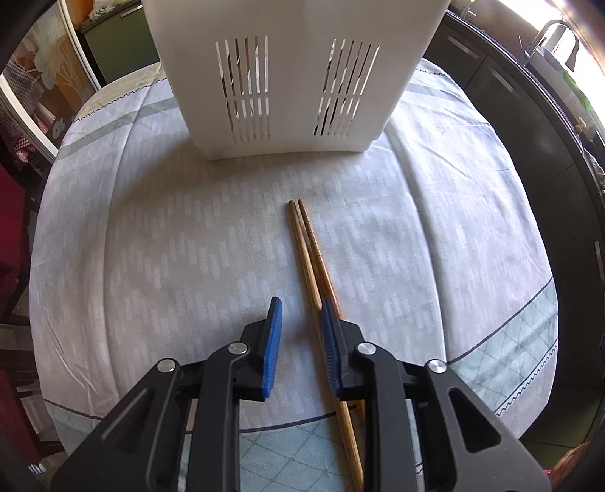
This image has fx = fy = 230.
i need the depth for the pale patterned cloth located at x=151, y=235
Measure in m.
0.137 m
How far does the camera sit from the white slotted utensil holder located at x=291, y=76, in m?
0.095 m
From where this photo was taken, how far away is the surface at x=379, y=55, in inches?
3.2 in
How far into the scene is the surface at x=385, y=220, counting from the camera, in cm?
15.3 cm
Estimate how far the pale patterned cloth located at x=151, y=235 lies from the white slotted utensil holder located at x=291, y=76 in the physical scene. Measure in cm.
13.2 cm
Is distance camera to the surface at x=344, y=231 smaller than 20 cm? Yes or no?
yes
